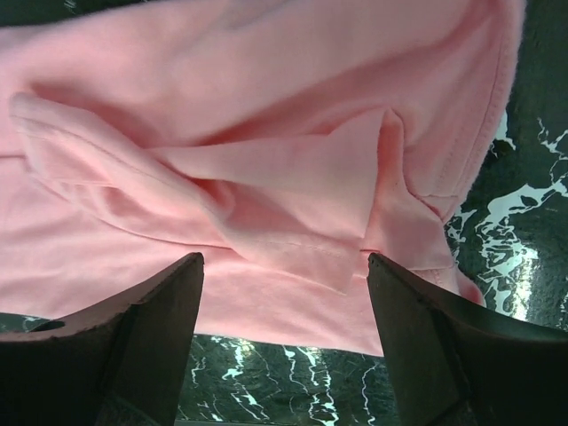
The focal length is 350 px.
Q1. does the surface at 7,272 sit further than 13cm away from the lens
(A) No
(B) Yes
A1. (B) Yes

Q2. does the surface at 150,55 sit further than 6cm away from the lens
(A) Yes
(B) No
A2. (A) Yes

Q3. does the surface at 201,145 sit further than 9cm away from the lens
(A) No
(B) Yes
A3. (B) Yes

Q4. does the surface at 171,259 sit further than 14cm away from the lens
(A) No
(B) Yes
A4. (B) Yes

